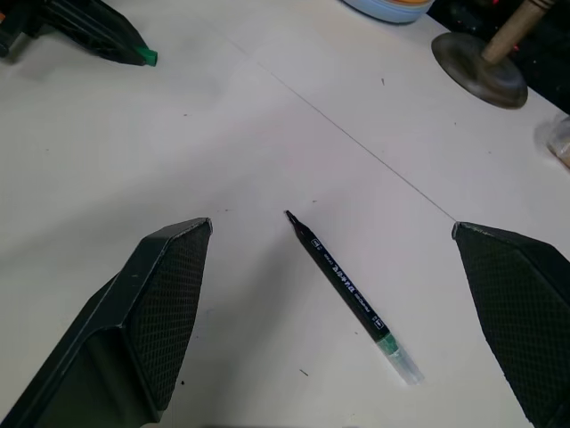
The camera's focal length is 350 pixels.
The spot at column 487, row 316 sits 3.4 inches from the camera.
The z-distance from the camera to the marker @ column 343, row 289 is 9.0 inches.
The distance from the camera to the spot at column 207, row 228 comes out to 4.0 inches.
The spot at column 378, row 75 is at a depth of 16.3 inches.
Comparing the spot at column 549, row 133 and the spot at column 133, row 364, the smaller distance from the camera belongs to the spot at column 133, row 364.
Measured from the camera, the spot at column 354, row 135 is 13.2 inches away.
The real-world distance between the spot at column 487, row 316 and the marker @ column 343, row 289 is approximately 5.7 inches.
